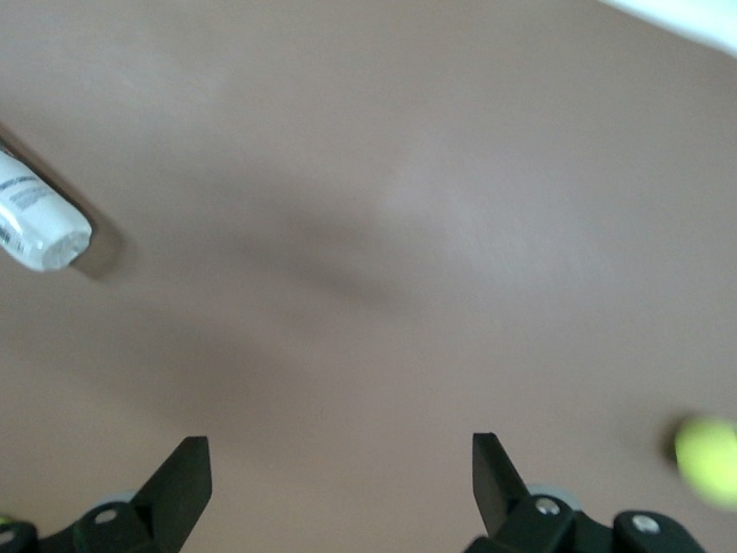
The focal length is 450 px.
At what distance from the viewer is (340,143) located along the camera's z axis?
1.542ft

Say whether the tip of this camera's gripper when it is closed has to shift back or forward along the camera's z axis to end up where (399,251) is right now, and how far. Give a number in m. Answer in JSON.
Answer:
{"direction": "forward", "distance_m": 0.315}

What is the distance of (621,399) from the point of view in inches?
18.75

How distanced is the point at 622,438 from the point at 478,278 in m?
0.237

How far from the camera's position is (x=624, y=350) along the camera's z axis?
18.46 inches

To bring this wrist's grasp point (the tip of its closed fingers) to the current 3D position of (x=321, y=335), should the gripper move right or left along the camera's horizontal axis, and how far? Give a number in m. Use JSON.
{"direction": "left", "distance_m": 0.045}

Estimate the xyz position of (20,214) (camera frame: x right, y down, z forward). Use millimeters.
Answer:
(-324, -59, 407)

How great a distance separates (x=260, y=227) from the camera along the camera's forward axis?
1.608 ft

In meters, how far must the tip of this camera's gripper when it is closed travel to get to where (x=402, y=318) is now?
0.328

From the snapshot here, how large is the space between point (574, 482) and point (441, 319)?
0.777 feet

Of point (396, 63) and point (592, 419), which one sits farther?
point (592, 419)

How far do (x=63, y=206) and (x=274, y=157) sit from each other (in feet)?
0.699

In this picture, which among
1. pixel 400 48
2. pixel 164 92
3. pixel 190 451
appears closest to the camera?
pixel 190 451

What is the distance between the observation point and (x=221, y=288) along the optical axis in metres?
0.503

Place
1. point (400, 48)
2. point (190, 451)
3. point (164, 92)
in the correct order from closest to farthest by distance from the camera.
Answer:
point (190, 451) → point (400, 48) → point (164, 92)

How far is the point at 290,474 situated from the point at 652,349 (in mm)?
426

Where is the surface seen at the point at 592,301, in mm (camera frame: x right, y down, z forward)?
(232, 24, 466)

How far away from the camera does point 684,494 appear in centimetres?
48.3

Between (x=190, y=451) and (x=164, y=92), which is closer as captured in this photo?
(x=190, y=451)

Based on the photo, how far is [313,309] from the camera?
49.6 centimetres

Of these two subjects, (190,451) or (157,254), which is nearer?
(190,451)

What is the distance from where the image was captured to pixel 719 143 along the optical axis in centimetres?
43.3

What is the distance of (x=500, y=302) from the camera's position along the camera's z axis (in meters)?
0.475

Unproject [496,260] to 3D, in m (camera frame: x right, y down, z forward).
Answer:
(0.132, -0.018, 0.470)

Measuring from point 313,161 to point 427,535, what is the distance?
0.446 m

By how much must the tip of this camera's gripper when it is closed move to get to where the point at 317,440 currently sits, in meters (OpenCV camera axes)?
(-0.052, 0.129, 0.352)

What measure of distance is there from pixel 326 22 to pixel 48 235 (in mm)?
342
